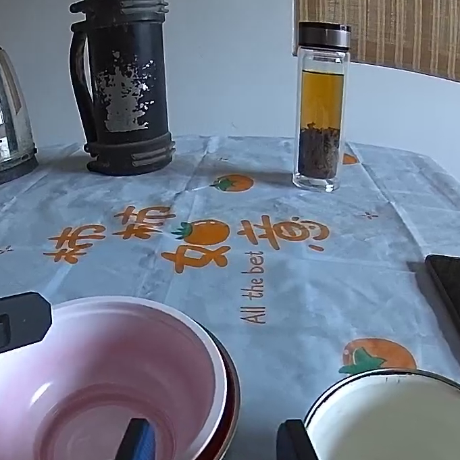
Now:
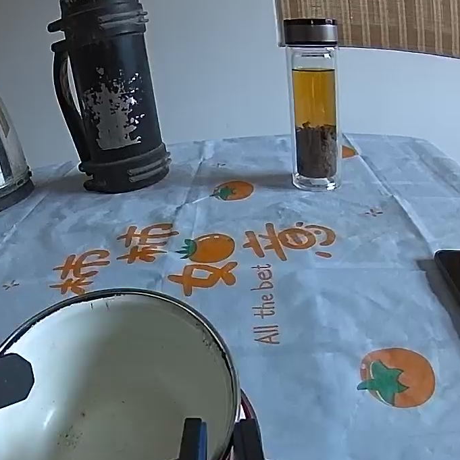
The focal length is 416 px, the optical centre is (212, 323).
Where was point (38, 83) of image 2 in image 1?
[52, 63]
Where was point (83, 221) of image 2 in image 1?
[83, 197]
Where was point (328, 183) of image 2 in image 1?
[327, 184]
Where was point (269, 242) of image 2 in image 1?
[264, 232]
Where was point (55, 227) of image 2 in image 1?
[55, 201]
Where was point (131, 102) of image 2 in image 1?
[142, 88]
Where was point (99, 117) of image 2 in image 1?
[110, 100]
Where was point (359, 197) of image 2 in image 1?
[357, 200]
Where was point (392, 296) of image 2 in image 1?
[380, 292]
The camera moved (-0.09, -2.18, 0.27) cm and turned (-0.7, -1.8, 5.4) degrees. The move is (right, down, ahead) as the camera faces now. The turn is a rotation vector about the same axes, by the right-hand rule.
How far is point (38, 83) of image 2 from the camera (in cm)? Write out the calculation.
In image 1: (52, 63)
Lens distortion: too large to triangulate
Estimated depth: about 159.1 cm
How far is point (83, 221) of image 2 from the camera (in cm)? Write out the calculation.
In image 1: (83, 197)
Lens distortion: too large to triangulate
Estimated depth: about 49.2 cm
